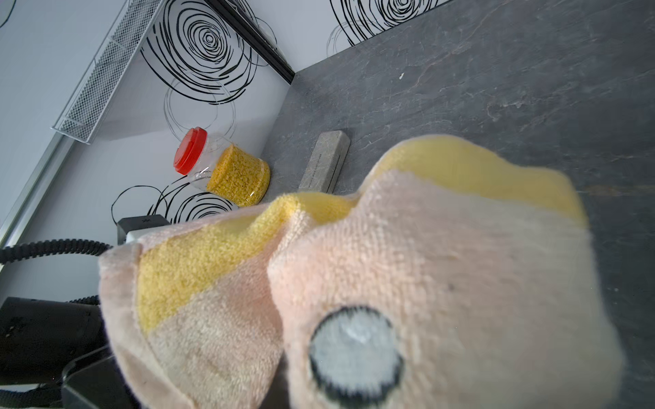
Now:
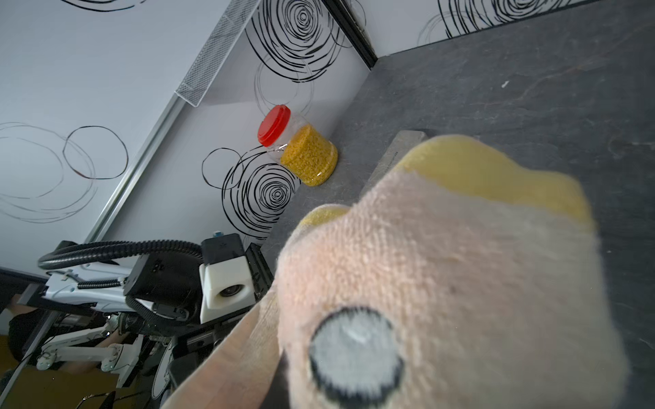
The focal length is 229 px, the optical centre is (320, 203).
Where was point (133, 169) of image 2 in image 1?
[8, 231]
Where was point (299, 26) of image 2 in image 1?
[207, 48]
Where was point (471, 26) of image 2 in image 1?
[367, 33]
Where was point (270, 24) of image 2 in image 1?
[173, 47]
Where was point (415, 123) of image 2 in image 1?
[335, 125]
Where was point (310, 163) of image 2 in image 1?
[240, 184]
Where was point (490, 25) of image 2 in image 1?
[382, 29]
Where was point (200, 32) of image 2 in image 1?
[84, 60]
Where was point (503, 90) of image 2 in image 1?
[401, 81]
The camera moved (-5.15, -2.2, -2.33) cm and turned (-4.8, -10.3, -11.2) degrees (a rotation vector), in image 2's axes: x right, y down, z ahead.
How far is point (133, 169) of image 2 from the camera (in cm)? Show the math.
In image 1: (8, 231)
Lens distortion: small
Without the rotation = (8, 231) rotated by (4.8, 10.3, 11.2) degrees = (104, 162)
Parallax in x = 104 - 133 = -29 px
Pixels from centre = 104 - 320 = -216 px
Depth = (focal length * move right - pixels from centre * move ahead) / parallax = (229 * (-5.15) - (-216) * (-2.33)) / (-29) = (-1179.35 - 503.28) / (-29) = -1682.63 / (-29) = 58.0 cm
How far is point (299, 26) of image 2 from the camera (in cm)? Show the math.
In image 1: (207, 48)
Lens distortion: small, but non-square pixels can throw off triangulation
Depth ~ 67.5 cm
